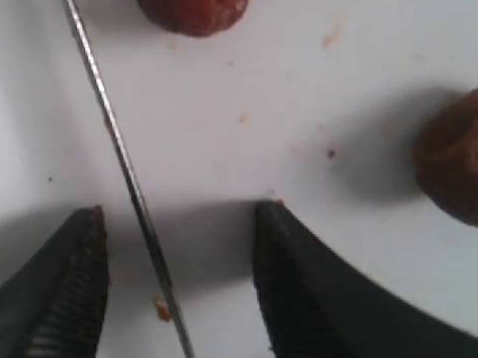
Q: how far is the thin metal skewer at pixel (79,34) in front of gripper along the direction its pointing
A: About 0.009 m
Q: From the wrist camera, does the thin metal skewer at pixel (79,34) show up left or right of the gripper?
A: Left
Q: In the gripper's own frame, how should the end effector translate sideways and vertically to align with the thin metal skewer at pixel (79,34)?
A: 0.022 m left; 0.049 m up
